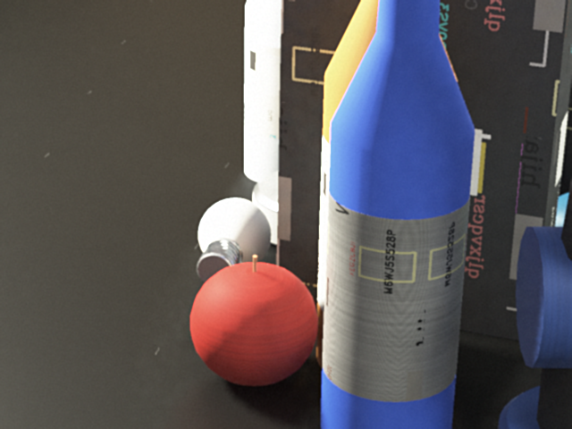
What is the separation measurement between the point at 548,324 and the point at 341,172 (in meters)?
0.131

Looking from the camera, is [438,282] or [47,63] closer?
[438,282]

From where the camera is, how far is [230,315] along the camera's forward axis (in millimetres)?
827

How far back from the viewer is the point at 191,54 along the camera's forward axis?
1.427 m

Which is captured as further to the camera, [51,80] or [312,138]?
[51,80]

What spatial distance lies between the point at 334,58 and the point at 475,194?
0.140 meters

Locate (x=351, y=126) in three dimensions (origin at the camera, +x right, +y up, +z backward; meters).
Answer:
(0.034, 0.045, -0.728)

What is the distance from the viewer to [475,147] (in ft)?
2.873

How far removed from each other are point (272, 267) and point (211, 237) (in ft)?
0.399

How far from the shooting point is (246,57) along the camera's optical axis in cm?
111.6

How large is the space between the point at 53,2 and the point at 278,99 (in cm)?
55.8

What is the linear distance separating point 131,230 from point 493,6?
351 mm

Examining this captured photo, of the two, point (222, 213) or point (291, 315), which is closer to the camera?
point (291, 315)

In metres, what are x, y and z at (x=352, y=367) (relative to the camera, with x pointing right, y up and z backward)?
(0.036, -0.084, -0.777)

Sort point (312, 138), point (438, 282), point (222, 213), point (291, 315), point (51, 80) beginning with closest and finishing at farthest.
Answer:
point (438, 282)
point (291, 315)
point (312, 138)
point (222, 213)
point (51, 80)

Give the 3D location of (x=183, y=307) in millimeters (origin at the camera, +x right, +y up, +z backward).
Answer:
(-68, -62, -952)

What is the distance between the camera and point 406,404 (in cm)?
77.9

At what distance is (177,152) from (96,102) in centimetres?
14.2

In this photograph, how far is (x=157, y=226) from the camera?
1.065 meters

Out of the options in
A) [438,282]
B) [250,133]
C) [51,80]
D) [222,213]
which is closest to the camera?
[438,282]

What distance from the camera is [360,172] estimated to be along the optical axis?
0.728 m

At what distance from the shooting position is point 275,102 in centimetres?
110.9

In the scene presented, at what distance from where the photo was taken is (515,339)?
3.016 feet
